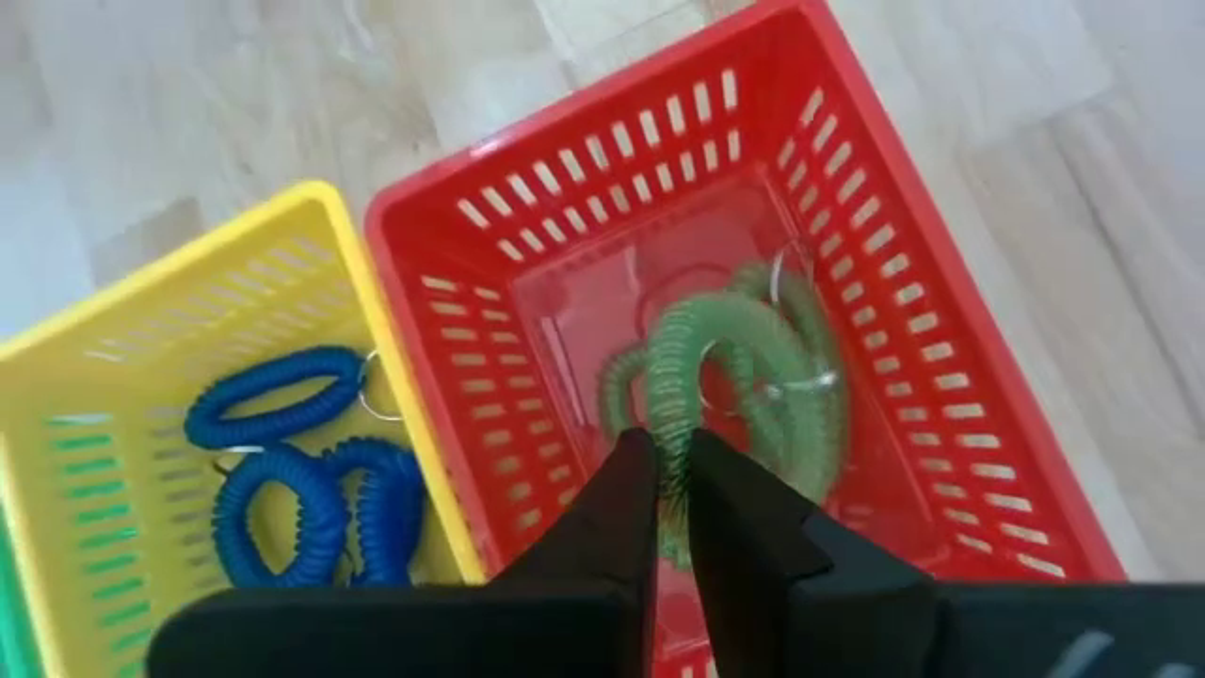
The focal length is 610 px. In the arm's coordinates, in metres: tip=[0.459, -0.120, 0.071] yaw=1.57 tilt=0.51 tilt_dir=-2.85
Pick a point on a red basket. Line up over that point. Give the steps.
Red basket: pixel (722, 157)
Where the gripper would land: (683, 443)
Offset right in the picture ≈ 0.013 m
Offset up in the picture ≈ 0.078 m
Picture right, in the arm's axes = (cos(yaw), sin(yaw)) = (cos(1.57), sin(1.57)) = (0.001, 1.000)
Picture up, in the arm's axes = (-sin(yaw), cos(yaw)) = (-1.000, 0.001)
Move = offset right · picture right + offset up · picture up = 0.013 · (0.001, 1.000) + 0.078 · (-1.000, 0.001) = (-0.078, 0.013) m
Goal = tip + move = (0.459, -0.120) + (-0.078, 0.013) = (0.381, -0.107) m
Distance to move = √((-0.078)² + 0.013²) = 0.079 m
Already lined up (within 0.02 m)? 0.079 ≥ 0.02, so no
